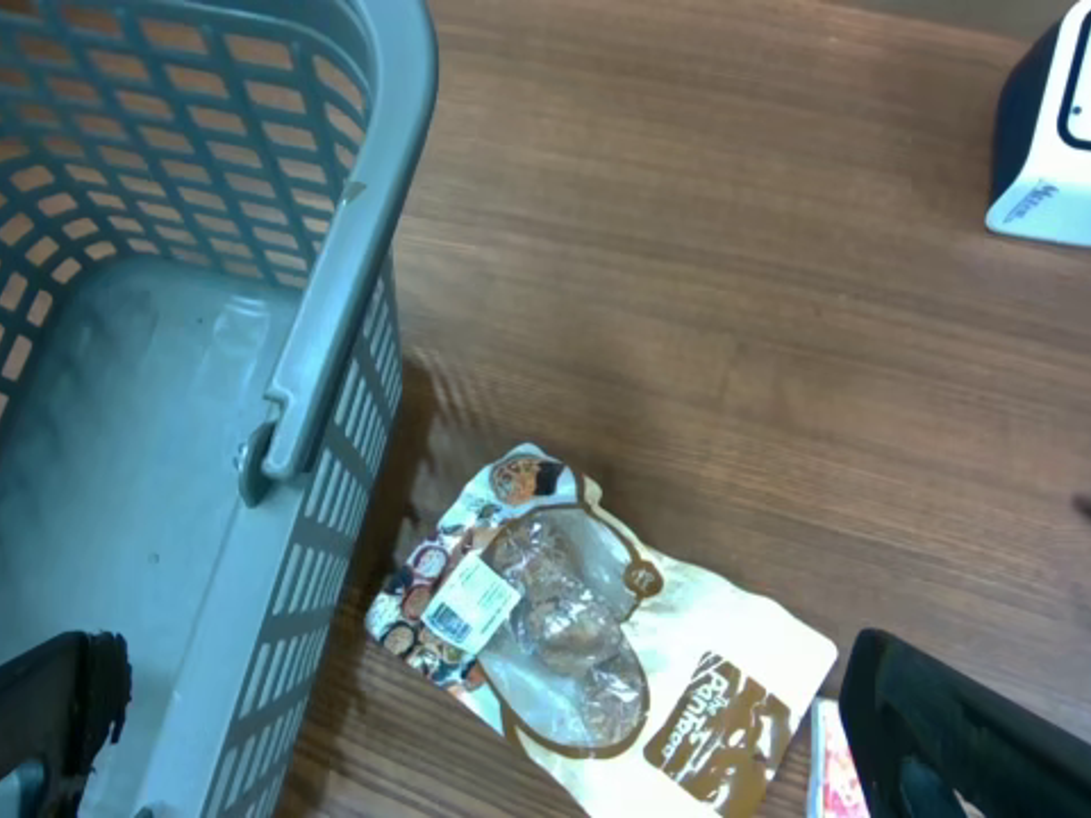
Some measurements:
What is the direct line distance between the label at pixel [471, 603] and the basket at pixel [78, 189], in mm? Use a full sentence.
The direct distance between the label at pixel [471, 603] and the basket at pixel [78, 189] works out to 323 mm.
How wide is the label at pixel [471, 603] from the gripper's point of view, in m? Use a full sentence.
To fit around the label at pixel [471, 603], the fingers should spread 0.038 m.
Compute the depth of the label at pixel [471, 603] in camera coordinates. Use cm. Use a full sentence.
Measured from the camera, the label at pixel [471, 603] is 41.8 cm away.
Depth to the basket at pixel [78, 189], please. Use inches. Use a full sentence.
The range from the camera to the basket at pixel [78, 189] is 16.3 in.
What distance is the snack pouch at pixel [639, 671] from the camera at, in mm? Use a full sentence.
The depth of the snack pouch at pixel [639, 671] is 401 mm.
